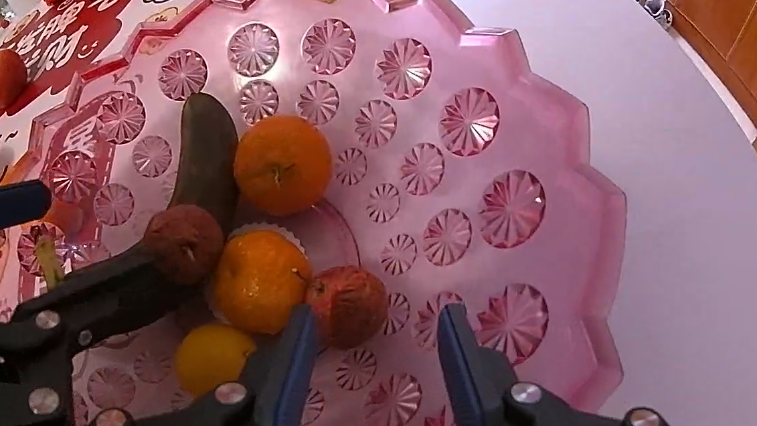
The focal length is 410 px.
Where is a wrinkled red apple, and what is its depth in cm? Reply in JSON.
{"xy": [348, 307], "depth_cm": 14.2}
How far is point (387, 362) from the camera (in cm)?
14.4
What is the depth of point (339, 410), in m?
0.138
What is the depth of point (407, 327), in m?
0.151
